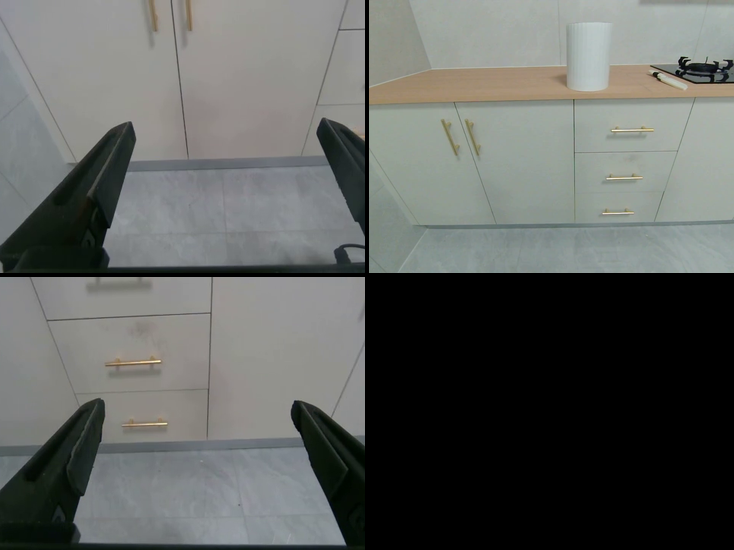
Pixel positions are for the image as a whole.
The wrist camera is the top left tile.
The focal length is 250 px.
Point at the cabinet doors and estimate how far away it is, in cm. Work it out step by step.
Position in the image: (183, 68)
Edges: (180, 79), (322, 79)
Size in pixels = 322 - 180 = 142 px
True size: about 40.2 cm
Depth = focal length * true size / size in pixels = 250 * 40.2 / 142 = 70.8 cm
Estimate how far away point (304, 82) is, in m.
0.708
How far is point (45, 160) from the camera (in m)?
0.765
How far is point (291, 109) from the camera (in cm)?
76.7
